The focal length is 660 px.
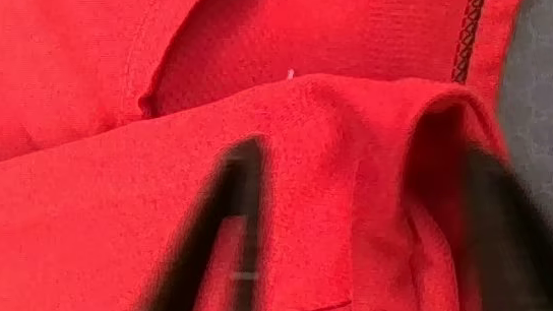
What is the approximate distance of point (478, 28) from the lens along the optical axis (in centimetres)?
15.1

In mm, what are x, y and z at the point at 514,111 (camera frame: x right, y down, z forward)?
(58, -11, 155)

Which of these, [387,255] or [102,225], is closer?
[387,255]

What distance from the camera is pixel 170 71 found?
0.179 meters

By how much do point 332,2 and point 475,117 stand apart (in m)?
0.049

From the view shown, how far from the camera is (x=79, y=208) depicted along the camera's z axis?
0.175m

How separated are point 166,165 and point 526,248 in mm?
91

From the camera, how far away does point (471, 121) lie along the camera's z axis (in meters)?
0.132

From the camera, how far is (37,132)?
20.7 cm

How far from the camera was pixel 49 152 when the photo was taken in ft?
0.584

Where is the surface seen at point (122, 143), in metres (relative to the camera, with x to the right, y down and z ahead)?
(-0.038, -0.003, 0.166)

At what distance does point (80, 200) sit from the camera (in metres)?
0.174

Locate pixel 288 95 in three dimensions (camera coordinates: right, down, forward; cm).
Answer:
(0.3, -1.3, 14.4)

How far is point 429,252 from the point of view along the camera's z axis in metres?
0.139

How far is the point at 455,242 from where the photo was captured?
5.43 inches

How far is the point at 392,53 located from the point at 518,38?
0.030 metres

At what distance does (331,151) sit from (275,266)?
1.22 inches

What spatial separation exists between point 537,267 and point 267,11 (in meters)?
0.100
